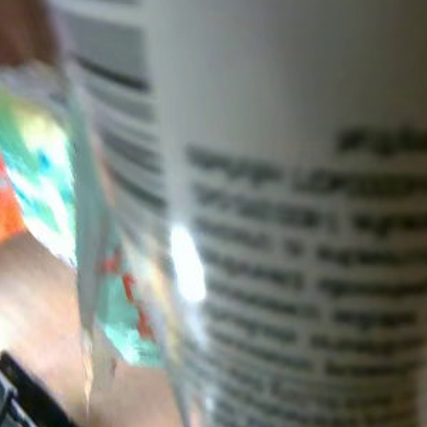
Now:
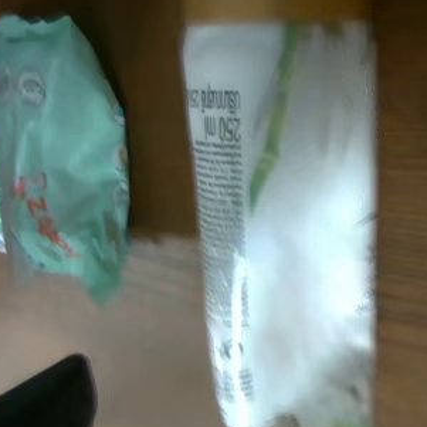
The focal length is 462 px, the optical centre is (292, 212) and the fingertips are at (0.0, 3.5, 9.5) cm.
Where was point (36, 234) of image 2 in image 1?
[129, 329]
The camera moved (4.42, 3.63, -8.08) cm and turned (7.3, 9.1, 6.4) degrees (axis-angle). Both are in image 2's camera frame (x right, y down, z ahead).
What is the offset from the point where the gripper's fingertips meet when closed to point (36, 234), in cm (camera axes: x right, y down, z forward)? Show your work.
Match in image 1: (129, 329)
Lens distortion: small
Without the rotation = (129, 329) rotated by (-7.3, -9.1, -6.4) degrees = (51, 430)
Disparity in y = 430 - 234 = 196 px
Pixels from centre = 430 - 212 = 218 px
Depth = (focal length × move down - pixels from centre × move ahead) / disparity = (462 × 3.63 - 218 × (-8.08)) / 196 = (1677.06 - (-1761.44)) / 196 = 3438.5 / 196 = 17.5 cm
Right of the camera = (x - centre x) × depth / focal length = (36 - 292) × 17.5 / 462 = -9.7 cm
Down from the camera = (y - centre y) × depth / focal length = (234 - 212) × 17.5 / 462 = 0.8 cm
From the fingertips = (right, down, depth) - fingertips = (-9.7, 0.8, 17.5) - (0.0, 3.5, 9.5) = (-9.7, -2.7, 8.0) cm
Between the fingers? no
